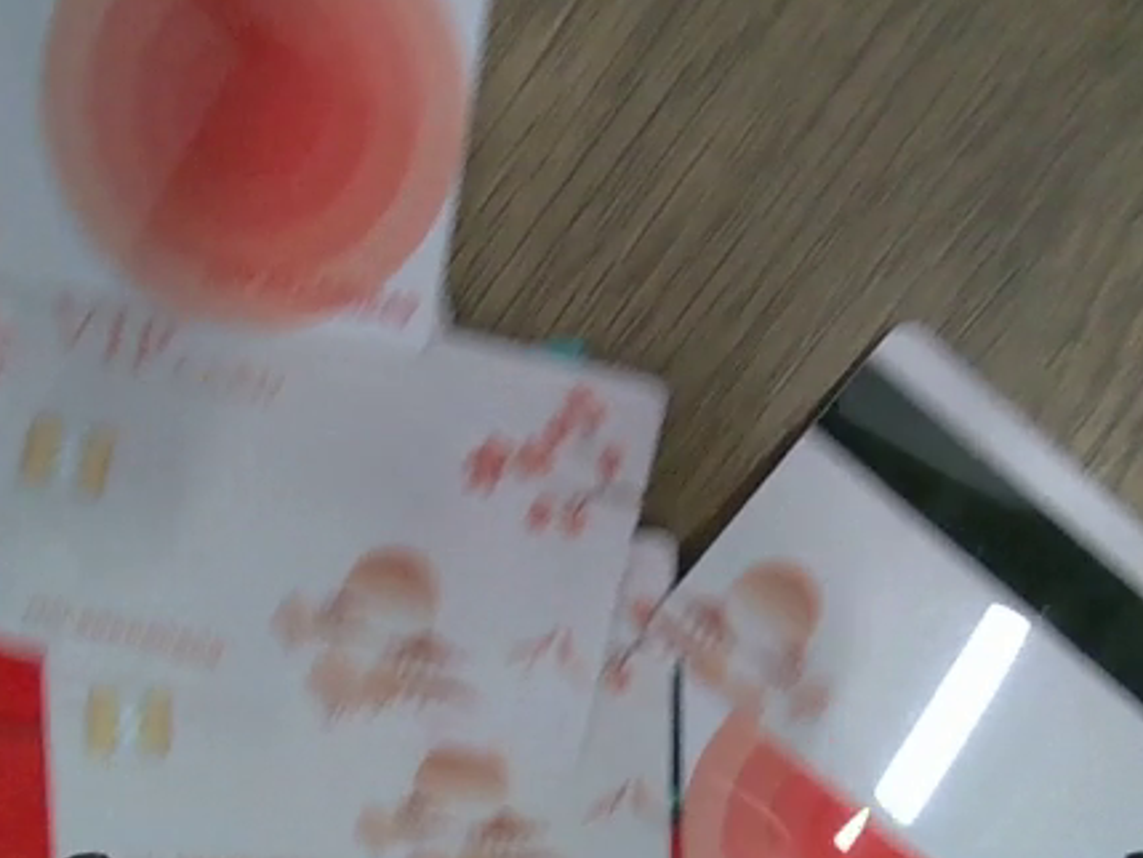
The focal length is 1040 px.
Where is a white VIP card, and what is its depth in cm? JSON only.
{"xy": [198, 113], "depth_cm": 13.2}
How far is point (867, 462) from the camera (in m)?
0.138
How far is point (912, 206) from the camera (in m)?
0.133
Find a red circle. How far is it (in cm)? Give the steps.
Pixel: (257, 97)
Edges: (46, 117), (464, 117)
Apparent size = 464 - 46 = 418 px
Actual size ~ 5.4 cm
Distance from the camera = focal length * actual size / apparent size = 1040 * 5.4 / 418 = 13.4 cm
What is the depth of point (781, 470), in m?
0.139
